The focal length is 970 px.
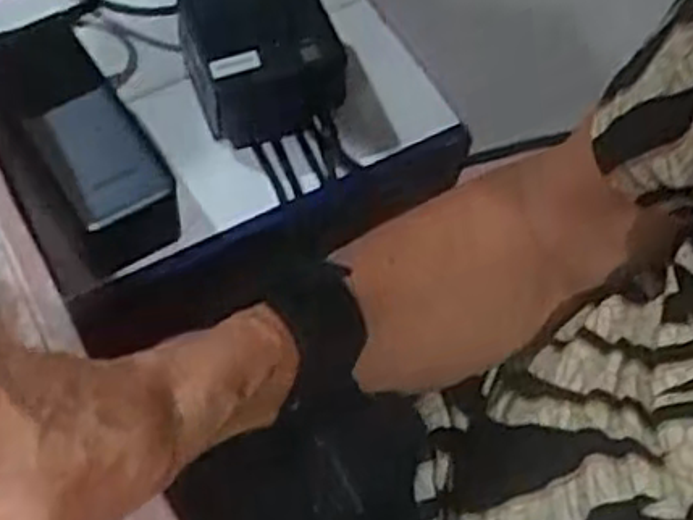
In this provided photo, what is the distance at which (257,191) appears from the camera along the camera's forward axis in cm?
53.0

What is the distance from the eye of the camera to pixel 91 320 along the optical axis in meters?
0.51

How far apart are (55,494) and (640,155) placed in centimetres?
23.6

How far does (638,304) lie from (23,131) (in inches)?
11.92

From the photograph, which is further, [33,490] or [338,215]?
[338,215]

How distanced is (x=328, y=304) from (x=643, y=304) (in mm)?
136

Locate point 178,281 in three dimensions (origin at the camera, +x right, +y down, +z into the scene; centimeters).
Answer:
(-9.1, 1.2, 51.9)

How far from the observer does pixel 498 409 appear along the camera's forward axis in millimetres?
433

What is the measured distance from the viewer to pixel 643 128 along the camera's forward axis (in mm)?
356

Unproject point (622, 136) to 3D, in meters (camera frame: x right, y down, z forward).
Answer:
(0.097, -0.043, 0.365)

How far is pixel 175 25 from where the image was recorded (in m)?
0.57

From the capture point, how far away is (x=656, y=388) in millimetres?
357

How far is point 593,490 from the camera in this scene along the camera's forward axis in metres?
0.36

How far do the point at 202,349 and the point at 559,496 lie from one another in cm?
15.7

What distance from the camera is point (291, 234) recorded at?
542mm

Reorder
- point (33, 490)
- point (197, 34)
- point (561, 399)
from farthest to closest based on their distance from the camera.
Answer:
point (197, 34) → point (561, 399) → point (33, 490)

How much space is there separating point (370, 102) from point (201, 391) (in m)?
0.32

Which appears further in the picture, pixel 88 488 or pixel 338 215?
pixel 338 215

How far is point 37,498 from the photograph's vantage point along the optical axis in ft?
0.74

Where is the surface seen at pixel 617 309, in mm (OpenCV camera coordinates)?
(108, 21, 408)

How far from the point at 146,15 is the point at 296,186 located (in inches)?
5.31

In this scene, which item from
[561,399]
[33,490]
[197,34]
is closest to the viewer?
[33,490]

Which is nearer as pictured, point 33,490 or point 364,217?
point 33,490
